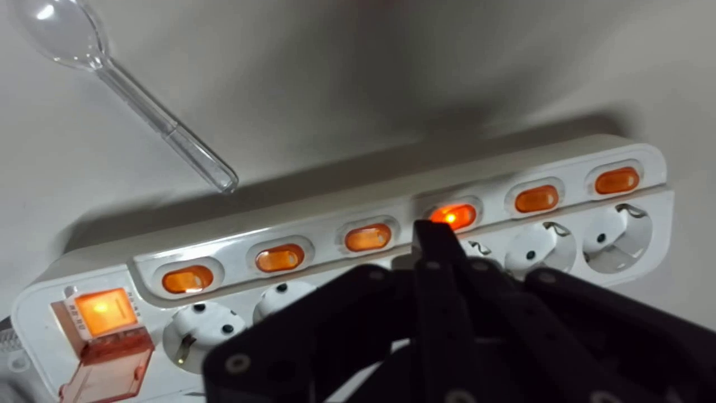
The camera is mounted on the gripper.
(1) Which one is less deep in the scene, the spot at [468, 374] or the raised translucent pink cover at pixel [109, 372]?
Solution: spot at [468, 374]
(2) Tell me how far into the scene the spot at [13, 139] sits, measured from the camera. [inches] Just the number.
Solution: 7.4
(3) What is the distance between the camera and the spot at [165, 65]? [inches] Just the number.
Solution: 7.4
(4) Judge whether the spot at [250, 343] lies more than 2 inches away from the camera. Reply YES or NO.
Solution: YES
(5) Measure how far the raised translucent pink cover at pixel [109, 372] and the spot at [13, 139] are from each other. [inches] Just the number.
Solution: 4.5
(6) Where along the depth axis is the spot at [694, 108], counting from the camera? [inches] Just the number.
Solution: 9.4
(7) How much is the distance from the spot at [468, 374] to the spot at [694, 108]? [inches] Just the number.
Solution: 10.1
